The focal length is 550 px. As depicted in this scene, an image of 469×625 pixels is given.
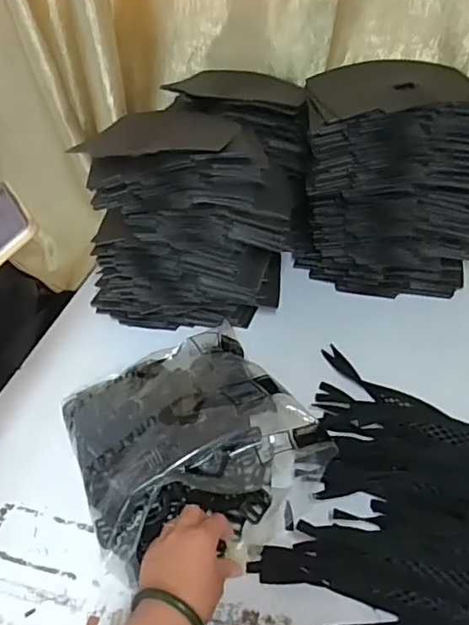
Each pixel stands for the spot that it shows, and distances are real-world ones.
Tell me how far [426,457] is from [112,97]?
748 mm

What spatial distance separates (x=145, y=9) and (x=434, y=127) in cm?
53.5

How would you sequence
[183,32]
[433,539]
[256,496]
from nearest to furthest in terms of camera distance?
[433,539] < [256,496] < [183,32]

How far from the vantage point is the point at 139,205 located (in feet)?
2.308

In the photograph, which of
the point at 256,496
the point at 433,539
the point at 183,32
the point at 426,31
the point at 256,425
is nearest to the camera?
the point at 433,539

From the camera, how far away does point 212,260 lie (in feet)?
2.439

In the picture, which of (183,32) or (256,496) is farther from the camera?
(183,32)

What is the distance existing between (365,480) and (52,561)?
0.349m

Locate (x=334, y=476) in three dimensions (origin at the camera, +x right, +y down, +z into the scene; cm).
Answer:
(11.2, 18.4, 62.1)

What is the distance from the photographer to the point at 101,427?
649mm

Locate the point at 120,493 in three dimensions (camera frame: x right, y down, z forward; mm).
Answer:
(-124, 197, 594)

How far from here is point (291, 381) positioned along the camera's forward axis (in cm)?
73.8

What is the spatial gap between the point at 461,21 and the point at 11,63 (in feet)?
2.675

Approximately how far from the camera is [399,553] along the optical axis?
1.777 ft

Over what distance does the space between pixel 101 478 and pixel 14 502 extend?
0.394 feet

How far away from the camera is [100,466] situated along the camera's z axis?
1.986 ft

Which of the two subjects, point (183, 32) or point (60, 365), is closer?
point (60, 365)

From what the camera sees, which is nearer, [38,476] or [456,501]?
[456,501]

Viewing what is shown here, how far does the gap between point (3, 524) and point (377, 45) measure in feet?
2.636

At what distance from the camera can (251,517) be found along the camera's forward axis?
1.940 ft

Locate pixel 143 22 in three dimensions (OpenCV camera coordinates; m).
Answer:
(-0.156, -0.496, 0.930)

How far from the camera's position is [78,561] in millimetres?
574

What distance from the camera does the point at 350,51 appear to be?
818 mm
